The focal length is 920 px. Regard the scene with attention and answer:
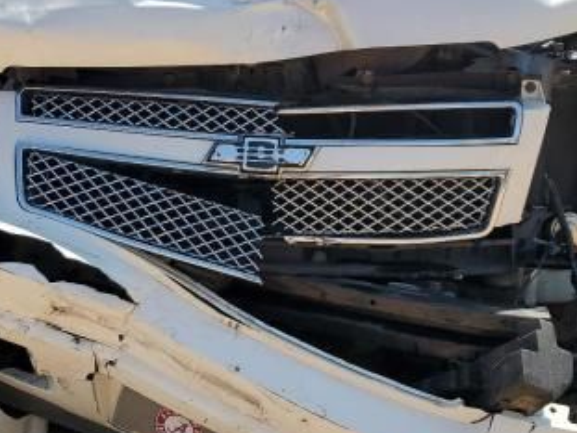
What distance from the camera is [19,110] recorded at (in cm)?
226

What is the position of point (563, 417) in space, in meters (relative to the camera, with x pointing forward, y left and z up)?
(2.17, -0.64, -0.47)

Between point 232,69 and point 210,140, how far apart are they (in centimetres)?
21

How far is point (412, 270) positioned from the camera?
7.57 feet

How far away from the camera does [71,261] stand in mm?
2060

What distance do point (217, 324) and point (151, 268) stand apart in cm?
20

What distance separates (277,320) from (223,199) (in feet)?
1.07

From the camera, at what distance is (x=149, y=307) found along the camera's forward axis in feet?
6.58

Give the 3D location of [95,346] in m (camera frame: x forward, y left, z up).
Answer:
(2.06, 0.44, -0.29)

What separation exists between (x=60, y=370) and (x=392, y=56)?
1102 millimetres

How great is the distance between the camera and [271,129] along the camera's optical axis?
218 centimetres

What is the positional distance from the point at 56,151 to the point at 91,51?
26 centimetres

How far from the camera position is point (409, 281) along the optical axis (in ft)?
7.56

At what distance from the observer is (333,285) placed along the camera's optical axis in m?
2.21

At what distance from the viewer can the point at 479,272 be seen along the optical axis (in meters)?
2.34

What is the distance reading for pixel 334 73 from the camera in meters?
2.26

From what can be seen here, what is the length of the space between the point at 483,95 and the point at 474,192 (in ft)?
0.79

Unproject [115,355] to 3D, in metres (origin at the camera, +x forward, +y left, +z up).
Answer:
(2.05, 0.39, -0.31)
